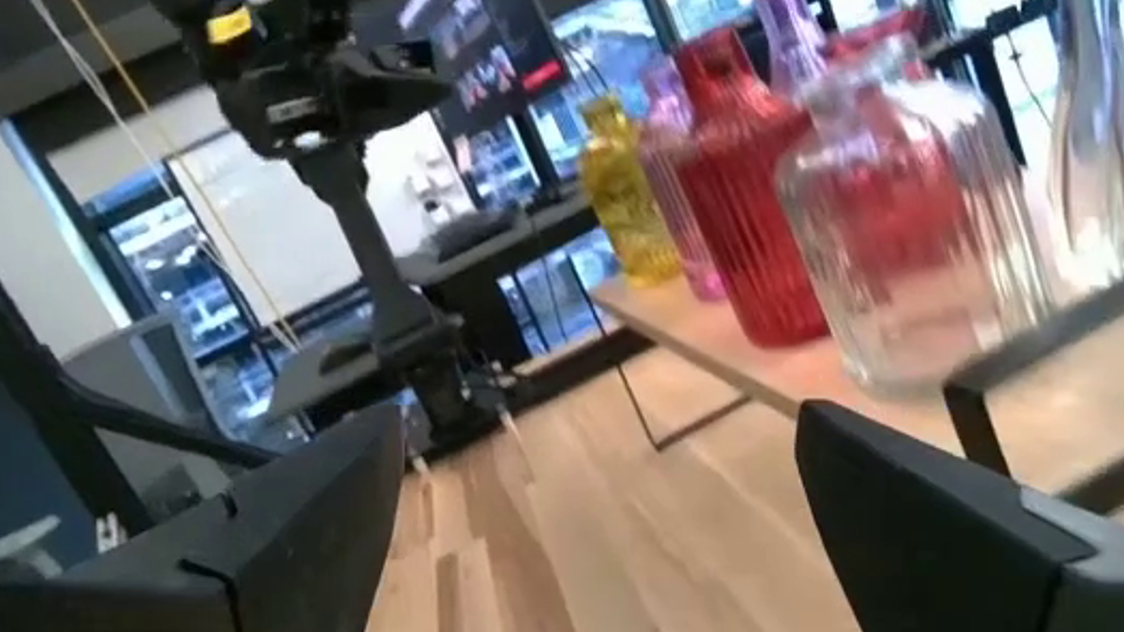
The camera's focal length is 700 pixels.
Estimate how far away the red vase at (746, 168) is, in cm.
28.4
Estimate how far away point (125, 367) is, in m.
1.953
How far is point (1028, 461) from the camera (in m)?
0.167
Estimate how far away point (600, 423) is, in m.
0.675
